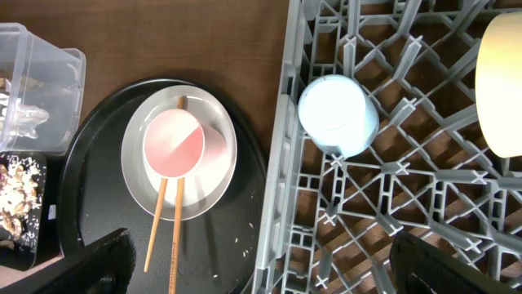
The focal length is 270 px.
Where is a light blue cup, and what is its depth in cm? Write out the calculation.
Position in the image: (336, 109)
Edge pixels: (310, 137), (365, 95)
Size in the image = sqrt((365 - 310)**2 + (137 - 95)**2) = 69 px
True size ~ 5.7 cm
Distance = focal length * true size / size in the image = 270 * 5.7 / 69 = 22.3 cm
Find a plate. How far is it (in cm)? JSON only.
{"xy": [205, 184], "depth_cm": 36.5}
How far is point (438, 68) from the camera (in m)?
0.29
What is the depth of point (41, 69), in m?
0.39
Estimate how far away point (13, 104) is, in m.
0.36
